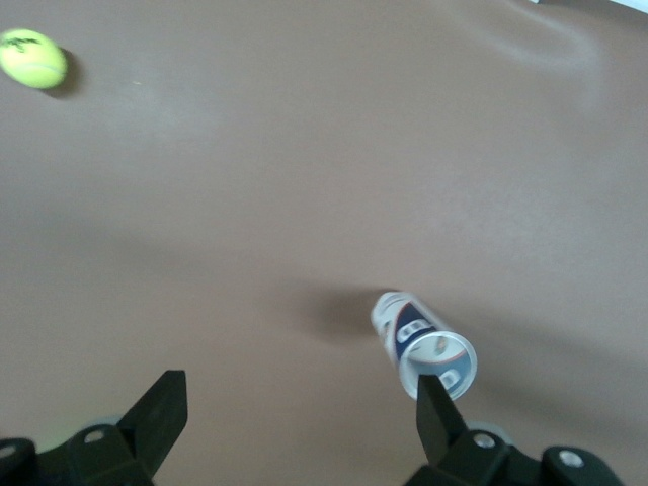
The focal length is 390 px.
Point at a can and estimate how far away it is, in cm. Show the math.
Pixel: (421, 344)
Endpoints: (399, 372), (442, 321)
Apparent size = √((442 − 399)² + (372 − 321)²) = 67 px
True size ≈ 7.0 cm
Depth = focal length × true size / apparent size = 390 × 7.0 / 67 = 40.7 cm
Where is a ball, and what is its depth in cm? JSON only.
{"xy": [32, 60], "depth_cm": 48.9}
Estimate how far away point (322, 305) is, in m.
0.598
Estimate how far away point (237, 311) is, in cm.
59.5
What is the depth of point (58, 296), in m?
0.583
